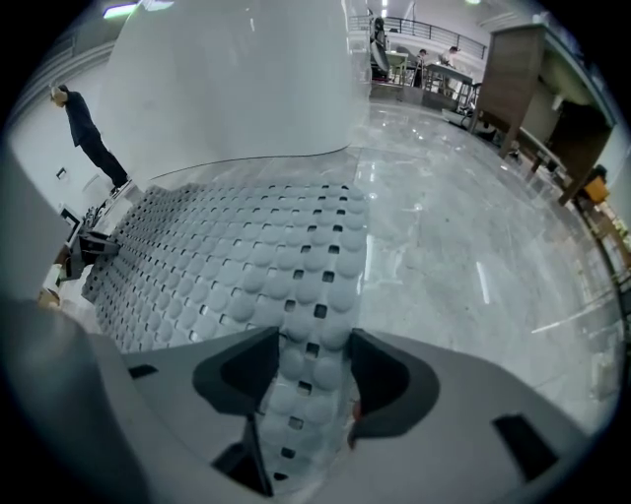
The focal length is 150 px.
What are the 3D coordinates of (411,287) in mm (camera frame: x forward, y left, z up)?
(125, -88, -31)

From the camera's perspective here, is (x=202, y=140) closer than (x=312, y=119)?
No

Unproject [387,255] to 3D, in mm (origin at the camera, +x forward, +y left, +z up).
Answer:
(147, -73, 0)

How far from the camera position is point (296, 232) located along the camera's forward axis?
0.169 m

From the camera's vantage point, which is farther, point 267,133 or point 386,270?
point 267,133

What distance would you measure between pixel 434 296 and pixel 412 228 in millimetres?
83

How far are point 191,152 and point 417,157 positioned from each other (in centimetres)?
61.3

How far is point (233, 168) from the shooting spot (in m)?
0.293

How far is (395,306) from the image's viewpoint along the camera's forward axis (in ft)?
0.391

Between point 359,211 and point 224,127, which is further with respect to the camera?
point 224,127

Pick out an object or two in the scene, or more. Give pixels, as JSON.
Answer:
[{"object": "person", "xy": [90, 129]}]

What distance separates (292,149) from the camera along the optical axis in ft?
0.872

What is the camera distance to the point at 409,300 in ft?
0.392

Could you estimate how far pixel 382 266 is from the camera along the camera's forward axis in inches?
5.57

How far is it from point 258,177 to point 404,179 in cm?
25.7

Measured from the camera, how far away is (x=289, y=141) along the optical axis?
0.253 meters

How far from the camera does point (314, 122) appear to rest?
0.713 feet

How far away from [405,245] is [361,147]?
0.275m
